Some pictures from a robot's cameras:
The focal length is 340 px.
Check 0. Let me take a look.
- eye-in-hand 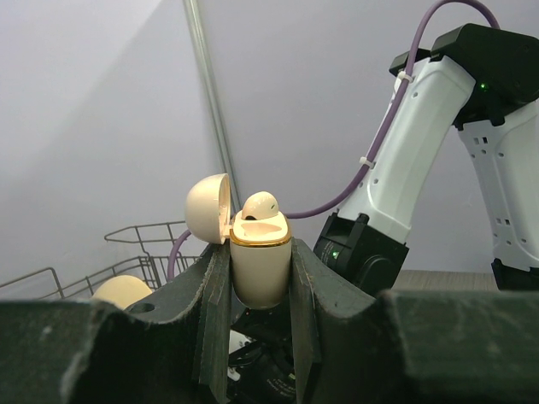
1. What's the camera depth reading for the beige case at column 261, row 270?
It's roughly 11.5 cm from the lens.
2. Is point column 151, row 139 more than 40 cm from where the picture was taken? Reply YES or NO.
YES
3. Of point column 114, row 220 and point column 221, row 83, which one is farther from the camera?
The farther one is point column 221, row 83.
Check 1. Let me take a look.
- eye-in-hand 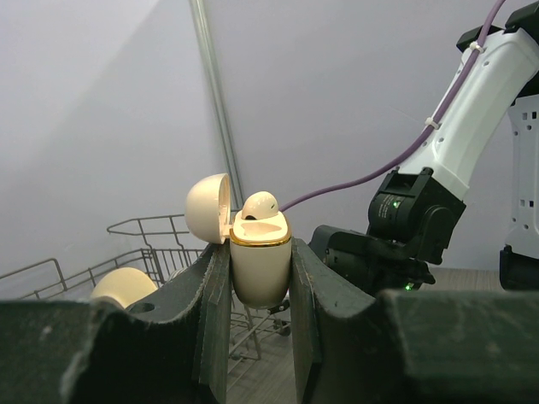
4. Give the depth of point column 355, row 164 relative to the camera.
Approximately 83.7 cm.
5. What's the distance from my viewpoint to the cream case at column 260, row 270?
It's 11.6 cm away.
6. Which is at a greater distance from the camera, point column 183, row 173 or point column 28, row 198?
Looks like point column 183, row 173.
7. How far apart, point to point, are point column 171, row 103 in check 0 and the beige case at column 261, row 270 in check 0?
Around 90.0 cm.
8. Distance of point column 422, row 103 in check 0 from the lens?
Somewhere near 31.1 cm.
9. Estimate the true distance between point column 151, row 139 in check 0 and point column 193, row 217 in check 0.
They're about 82.0 cm apart.
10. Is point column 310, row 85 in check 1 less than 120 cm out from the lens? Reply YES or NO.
YES
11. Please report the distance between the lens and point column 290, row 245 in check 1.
12.2 cm.
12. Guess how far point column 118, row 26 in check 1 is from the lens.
Somewhere near 79.4 cm.
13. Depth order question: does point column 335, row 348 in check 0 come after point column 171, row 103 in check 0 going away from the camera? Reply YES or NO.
NO
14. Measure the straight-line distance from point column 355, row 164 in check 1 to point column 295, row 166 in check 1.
17.0 cm
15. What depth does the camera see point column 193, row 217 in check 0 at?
Roughly 11.6 cm.
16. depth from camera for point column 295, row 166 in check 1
93.4 cm or so.
